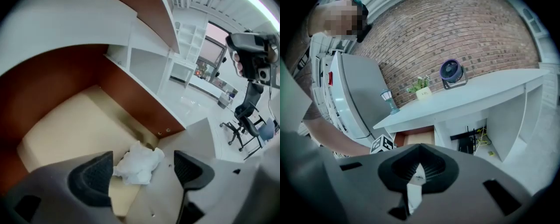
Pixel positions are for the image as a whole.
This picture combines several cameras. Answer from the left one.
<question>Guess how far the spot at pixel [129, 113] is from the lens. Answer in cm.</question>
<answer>22.6 cm</answer>
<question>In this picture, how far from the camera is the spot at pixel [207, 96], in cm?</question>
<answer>218.2 cm</answer>
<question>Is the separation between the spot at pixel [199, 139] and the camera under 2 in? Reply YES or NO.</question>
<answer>NO</answer>
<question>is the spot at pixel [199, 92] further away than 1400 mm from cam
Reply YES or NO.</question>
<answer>YES</answer>
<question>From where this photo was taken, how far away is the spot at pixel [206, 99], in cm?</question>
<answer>205.9 cm</answer>
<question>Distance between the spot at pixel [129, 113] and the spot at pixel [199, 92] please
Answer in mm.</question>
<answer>3083 mm</answer>
